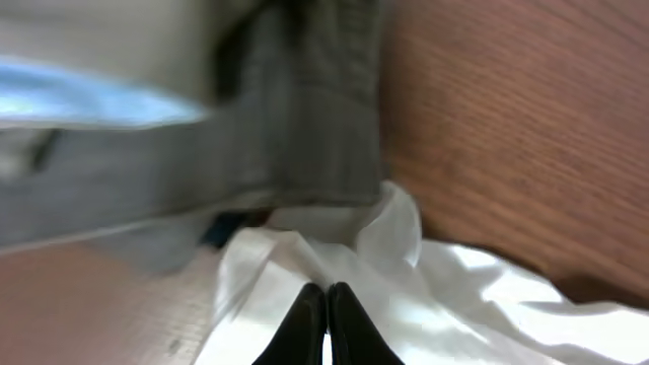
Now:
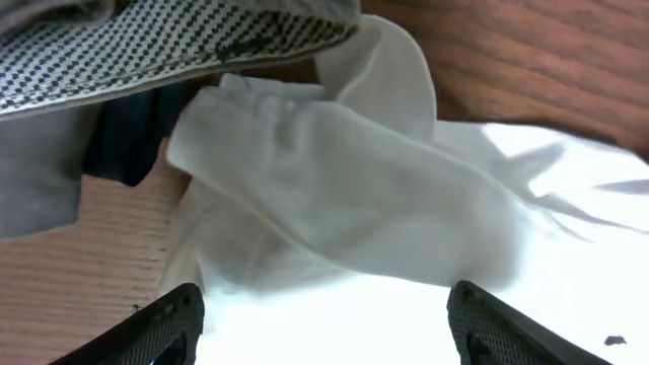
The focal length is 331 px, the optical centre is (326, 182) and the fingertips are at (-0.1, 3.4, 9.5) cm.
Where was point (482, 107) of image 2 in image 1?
[451, 232]
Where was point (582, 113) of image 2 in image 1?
[517, 246]
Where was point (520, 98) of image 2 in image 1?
[477, 230]
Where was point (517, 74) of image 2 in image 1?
[475, 213]
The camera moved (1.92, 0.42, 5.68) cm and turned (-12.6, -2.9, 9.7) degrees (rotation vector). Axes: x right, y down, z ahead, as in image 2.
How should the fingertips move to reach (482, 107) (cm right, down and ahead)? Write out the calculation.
Match in image 1: (451, 232)
Lens distortion: small
Corrected for the turn = (451, 232) rotated by (12.6, 2.9, -9.7) degrees = (471, 136)
Parallax in y = 136 − 107 = 29 px
Pixels from centre = 136 − 182 = -46 px
Depth = (focal length × move down − pixels from centre × move ahead) / parallax = (331 × 0.42 − (-46) × 5.68) / 29 = (139.02 − (-261.28)) / 29 = 400.3 / 29 = 13.8 cm
Right of the camera = (x − centre x) × depth / focal length = (482 − 326) × 13.8 / 331 = 6.5 cm
Down from the camera = (y − centre y) × depth / focal length = (107 − 182) × 13.8 / 331 = -3.1 cm
From the fingertips = (right, down, depth) − fingertips = (6.5, -3.1, 13.8) − (-0.1, 3.4, 9.5) = (6.6, -6.5, 4.3) cm
Between the fingers? no
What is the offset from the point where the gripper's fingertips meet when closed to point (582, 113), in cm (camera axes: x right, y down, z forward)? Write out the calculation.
Match in image 1: (517, 246)
Lens distortion: small
Corrected for the turn = (517, 246) rotated by (12.6, 2.9, -9.7) degrees = (541, 138)
Parallax in x = 541 − 582 = -41 px
Pixels from centre = 541 − 326 = 215 px
Depth = (focal length × move right − pixels from centre × move ahead) / parallax = (331 × 1.92 − 215 × 5.68) / (-41) = (635.52 − 1221.2) / (-41) = -585.68 / (-41) = 14.3 cm
Right of the camera = (x − centre x) × depth / focal length = (582 − 326) × 14.3 / 331 = 11.1 cm
Down from the camera = (y − centre y) × depth / focal length = (113 − 182) × 14.3 / 331 = -3.0 cm
From the fingertips = (right, down, depth) − fingertips = (11.1, -3.0, 14.3) − (-0.1, 3.4, 9.5) = (11.2, -6.4, 4.8) cm
Between the fingers? no
